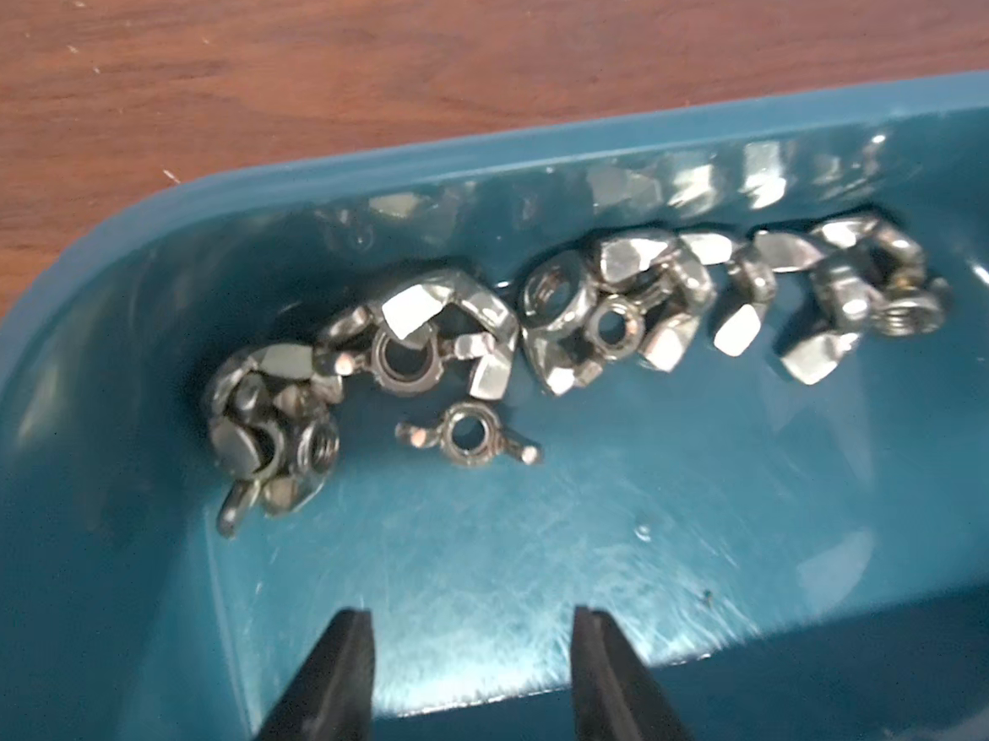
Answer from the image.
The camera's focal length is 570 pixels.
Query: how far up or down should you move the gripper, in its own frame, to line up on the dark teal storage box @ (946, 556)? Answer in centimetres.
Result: 4.0 cm down.
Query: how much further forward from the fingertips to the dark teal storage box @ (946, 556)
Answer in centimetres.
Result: 4.6 cm.
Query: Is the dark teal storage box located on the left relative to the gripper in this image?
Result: Nope.
